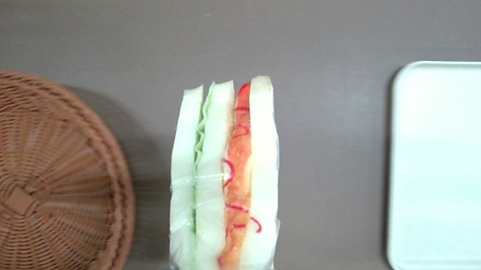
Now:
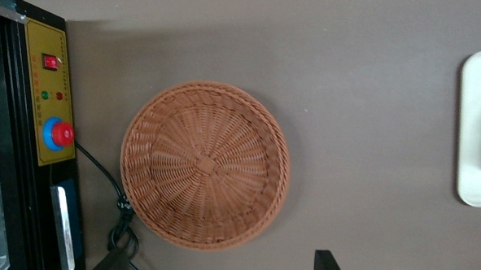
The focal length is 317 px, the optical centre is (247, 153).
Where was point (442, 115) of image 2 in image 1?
[367, 146]
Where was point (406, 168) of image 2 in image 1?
[317, 219]
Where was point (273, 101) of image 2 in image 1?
[130, 111]
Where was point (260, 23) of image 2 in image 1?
out of view
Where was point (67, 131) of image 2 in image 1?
out of view
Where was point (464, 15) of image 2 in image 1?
[396, 12]
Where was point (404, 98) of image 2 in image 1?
[315, 119]
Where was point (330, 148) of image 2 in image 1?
hidden
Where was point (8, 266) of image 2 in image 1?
out of view
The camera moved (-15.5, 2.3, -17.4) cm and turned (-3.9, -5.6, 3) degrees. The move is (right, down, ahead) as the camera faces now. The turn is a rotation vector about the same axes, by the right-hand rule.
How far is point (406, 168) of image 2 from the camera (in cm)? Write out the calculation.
Same point in image 1: (317, 219)
Lens distortion: small
With the camera's turn undone = (317, 219) rotated by (3.9, 5.6, -3) degrees = (352, 194)
Parallax in x = 352 - 406 = -54 px
Pixels from centre = 352 - 247 = 105 px
Depth = (focal length · move right - pixels from centre · move ahead) / parallax = (317 · (-15.5) - 105 · (-17.4)) / (-54) = (-4913.5 - (-1827)) / (-54) = -3086.5 / (-54) = 57.2 cm
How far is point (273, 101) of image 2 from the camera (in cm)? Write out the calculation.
Same point in image 1: (130, 111)
Lens distortion: small
With the camera's turn undone = (130, 111) rotated by (3.9, 5.6, -3) degrees = (161, 96)
Parallax in x = 161 - 273 = -112 px
Pixels from centre = 161 - 247 = -86 px
Depth = (focal length · move right - pixels from centre · move ahead) / parallax = (317 · (-15.5) - (-86) · (-17.4)) / (-112) = (-4913.5 - 1496.4) / (-112) = -6409.9 / (-112) = 57.2 cm
